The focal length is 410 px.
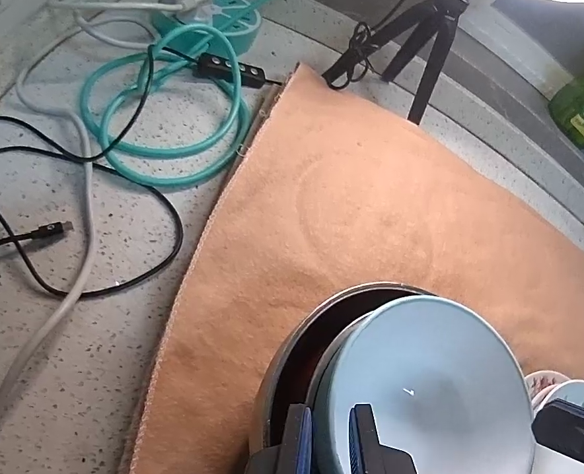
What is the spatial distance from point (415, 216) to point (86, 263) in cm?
24.9

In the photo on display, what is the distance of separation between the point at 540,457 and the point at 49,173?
0.433 meters

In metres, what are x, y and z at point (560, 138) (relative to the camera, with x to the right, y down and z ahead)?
(0.385, -0.165, 0.491)

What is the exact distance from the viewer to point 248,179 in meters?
0.264

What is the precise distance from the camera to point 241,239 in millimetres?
246

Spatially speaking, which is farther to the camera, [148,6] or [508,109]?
[508,109]

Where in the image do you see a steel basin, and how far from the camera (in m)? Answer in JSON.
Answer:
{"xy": [270, 395], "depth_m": 0.135}

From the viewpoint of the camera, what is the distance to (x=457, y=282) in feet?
1.000

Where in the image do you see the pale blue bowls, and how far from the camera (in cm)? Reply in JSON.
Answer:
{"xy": [424, 395], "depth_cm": 15.2}

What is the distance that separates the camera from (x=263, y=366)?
0.214 meters

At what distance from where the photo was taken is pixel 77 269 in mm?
231

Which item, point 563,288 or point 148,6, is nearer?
point 148,6

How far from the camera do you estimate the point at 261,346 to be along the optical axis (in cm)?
22.0

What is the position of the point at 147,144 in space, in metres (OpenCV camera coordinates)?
(-0.113, -0.075, 0.300)

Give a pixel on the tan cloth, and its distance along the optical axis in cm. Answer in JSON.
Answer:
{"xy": [372, 214], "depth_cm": 30.3}

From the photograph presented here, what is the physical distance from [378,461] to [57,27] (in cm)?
42.1

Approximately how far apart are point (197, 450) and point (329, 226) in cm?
16.9

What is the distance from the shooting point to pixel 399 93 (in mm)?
493

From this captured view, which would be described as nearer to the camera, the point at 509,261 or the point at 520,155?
the point at 509,261

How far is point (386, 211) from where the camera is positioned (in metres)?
0.312
